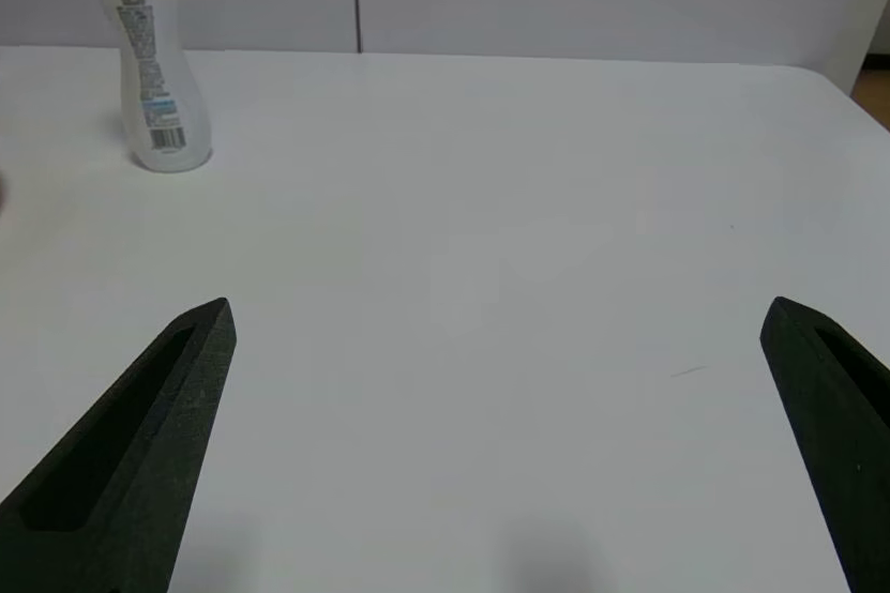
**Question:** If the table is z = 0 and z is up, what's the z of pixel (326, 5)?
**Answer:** 0.037 metres

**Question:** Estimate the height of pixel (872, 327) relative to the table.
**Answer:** 0.000 metres

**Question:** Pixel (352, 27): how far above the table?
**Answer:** 0.021 metres

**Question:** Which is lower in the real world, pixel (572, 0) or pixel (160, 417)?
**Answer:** pixel (572, 0)

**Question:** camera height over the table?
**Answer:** 0.191 metres

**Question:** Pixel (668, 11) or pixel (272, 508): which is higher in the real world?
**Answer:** pixel (668, 11)

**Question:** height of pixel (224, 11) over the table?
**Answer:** 0.031 metres

